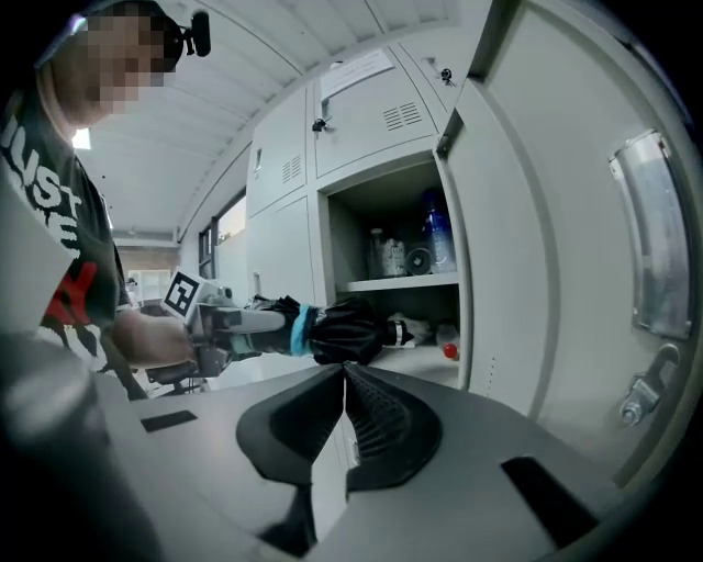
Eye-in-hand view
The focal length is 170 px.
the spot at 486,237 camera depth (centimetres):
16
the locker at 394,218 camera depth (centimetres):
58
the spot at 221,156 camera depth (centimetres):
145
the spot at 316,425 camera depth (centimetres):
8
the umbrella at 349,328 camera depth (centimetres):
22
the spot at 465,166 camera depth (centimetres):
17
